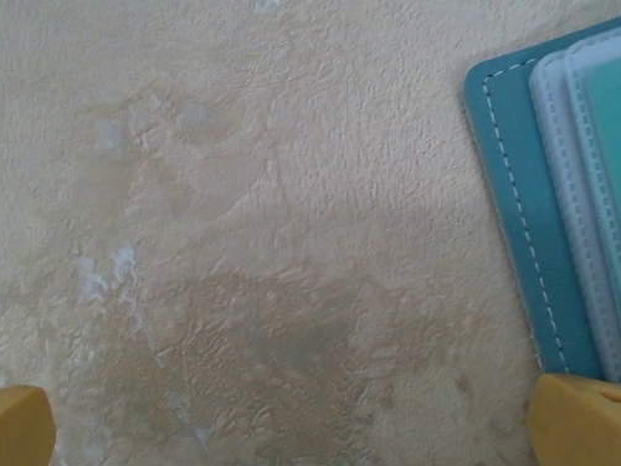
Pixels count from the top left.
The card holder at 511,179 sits 9 cm from the camera.
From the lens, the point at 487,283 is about 10 cm away.
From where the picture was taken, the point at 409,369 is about 10 cm away.
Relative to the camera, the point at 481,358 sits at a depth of 10 cm.
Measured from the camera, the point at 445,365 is 10 cm away.
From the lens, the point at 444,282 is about 10 cm away.
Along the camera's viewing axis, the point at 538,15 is 10 cm out.
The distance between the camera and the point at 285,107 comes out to 10 cm.
